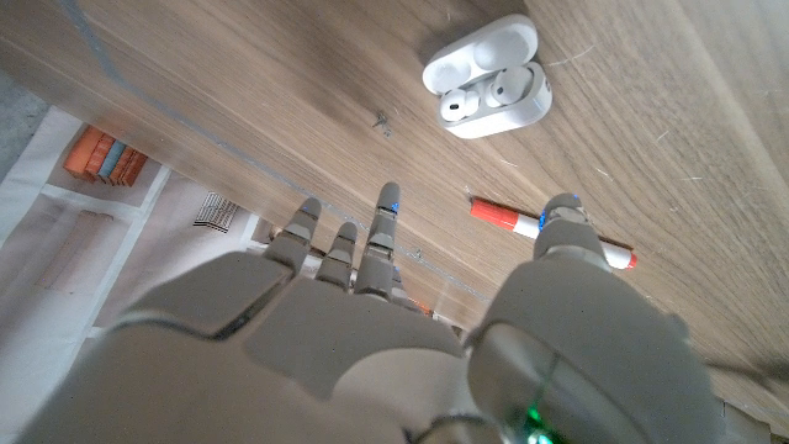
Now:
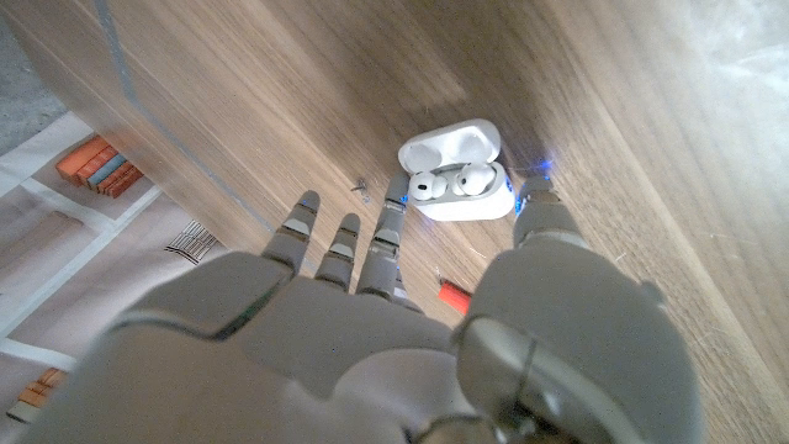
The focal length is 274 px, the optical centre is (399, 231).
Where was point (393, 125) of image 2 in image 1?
[411, 43]
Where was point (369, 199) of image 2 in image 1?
[391, 132]
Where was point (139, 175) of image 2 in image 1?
[144, 158]
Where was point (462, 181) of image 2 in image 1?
[498, 91]
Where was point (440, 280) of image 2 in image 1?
[471, 198]
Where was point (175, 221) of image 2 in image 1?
[194, 196]
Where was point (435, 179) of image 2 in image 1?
[466, 95]
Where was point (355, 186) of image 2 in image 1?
[375, 122]
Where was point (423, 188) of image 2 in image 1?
[455, 107]
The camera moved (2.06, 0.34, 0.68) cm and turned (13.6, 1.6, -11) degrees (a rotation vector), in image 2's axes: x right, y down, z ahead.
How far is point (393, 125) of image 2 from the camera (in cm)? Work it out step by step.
Same point in image 1: (411, 43)
Lens distortion: small, but non-square pixels can throw off triangulation
Estimated depth ≈ 17.0 cm
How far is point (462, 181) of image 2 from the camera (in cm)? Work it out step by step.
Same point in image 1: (498, 91)
Lens distortion: small, but non-square pixels can throw off triangulation
Estimated depth ≈ 14.0 cm
